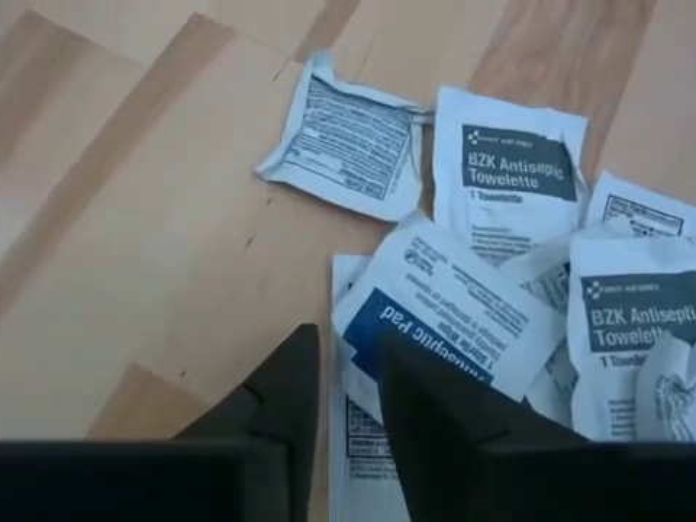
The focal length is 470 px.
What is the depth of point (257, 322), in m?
0.119
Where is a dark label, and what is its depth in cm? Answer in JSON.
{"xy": [516, 161], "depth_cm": 13.8}
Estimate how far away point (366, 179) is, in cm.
13.2
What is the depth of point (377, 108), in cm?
14.0
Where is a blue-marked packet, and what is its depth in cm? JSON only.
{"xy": [429, 292], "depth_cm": 12.3}
